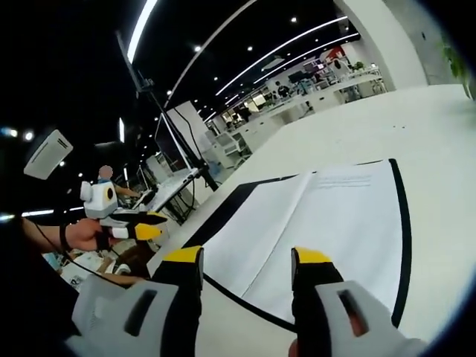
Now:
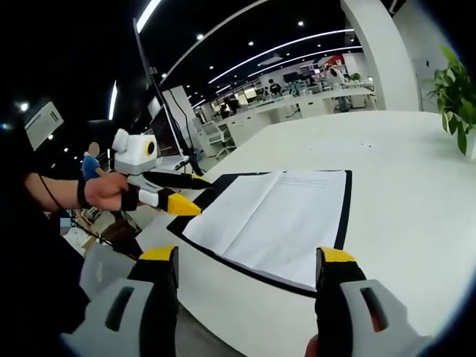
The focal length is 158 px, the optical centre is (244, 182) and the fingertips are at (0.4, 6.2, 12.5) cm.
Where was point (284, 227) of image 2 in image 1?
[331, 243]
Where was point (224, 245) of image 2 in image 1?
[249, 277]
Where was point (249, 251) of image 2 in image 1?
[280, 288]
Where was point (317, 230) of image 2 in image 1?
[378, 241]
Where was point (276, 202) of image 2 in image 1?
[312, 212]
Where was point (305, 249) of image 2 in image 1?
[372, 268]
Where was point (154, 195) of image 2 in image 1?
[124, 229]
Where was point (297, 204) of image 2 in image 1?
[341, 212]
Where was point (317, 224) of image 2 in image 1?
[375, 232]
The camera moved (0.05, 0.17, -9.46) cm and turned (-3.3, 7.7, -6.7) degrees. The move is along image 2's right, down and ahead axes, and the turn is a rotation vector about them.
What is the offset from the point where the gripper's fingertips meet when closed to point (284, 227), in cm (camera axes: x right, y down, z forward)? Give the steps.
Same point in image 1: (331, 243)
Lens distortion: too large to triangulate
Depth ≈ 27.8 cm
Right of the camera ≈ 7.5 cm
Down from the camera ≈ 8.5 cm
From the fingertips = (right, down, depth) - fingertips = (7.5, 8.5, 27.8) - (0.4, 6.2, 12.5) = (7.1, 2.3, 15.3) cm
If I closed now, would that point be between the fingertips? no
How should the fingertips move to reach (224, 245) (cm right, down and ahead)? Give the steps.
Same point in image 1: (249, 277)
Lens distortion: too large to triangulate
Depth ≈ 30.2 cm
Right of the camera ≈ -3.9 cm
Down from the camera ≈ 12.8 cm
From the fingertips = (right, down, depth) - fingertips = (-3.9, 12.8, 30.2) - (0.4, 6.2, 12.5) = (-4.3, 6.6, 17.7) cm
If I closed now, would that point be between the fingertips? no
